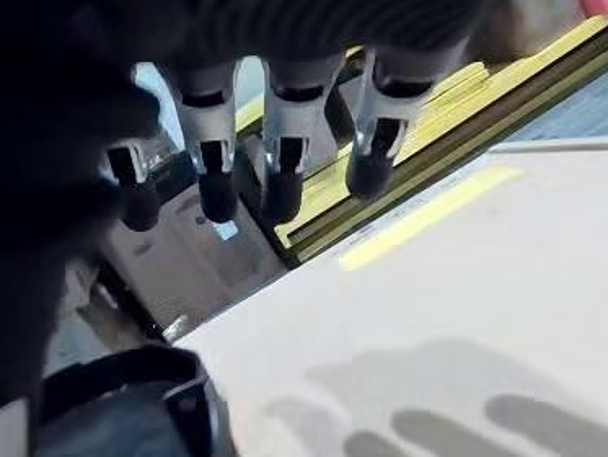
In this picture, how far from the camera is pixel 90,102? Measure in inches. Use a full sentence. The camera is separated from pixel 90,102 by 2.5 inches.
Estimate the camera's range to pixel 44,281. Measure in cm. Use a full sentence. The camera is separated from pixel 44,281 by 6.2 centimetres.
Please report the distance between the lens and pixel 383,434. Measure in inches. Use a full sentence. From the lens, pixel 383,434 is about 5.9 inches away.
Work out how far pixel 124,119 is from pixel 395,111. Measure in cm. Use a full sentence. From pixel 124,119 to pixel 395,111 it is 7.2 centimetres.
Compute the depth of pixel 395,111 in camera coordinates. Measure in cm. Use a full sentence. From where the picture was taken, pixel 395,111 is about 12.7 centimetres away.
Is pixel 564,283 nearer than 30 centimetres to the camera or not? Yes.
